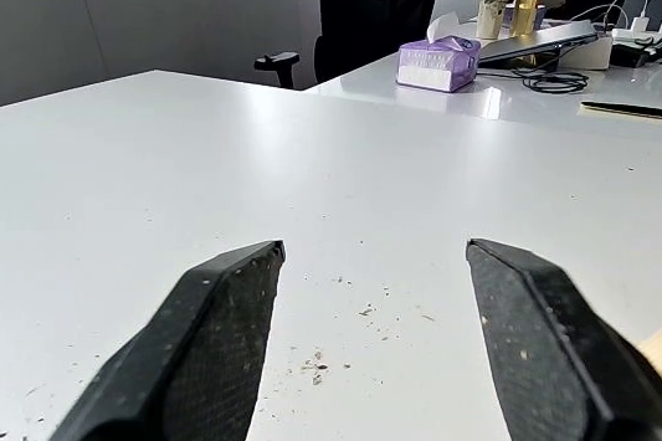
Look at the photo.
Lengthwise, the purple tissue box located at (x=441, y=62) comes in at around 0.123 metres.
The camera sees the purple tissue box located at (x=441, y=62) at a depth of 0.554 metres.
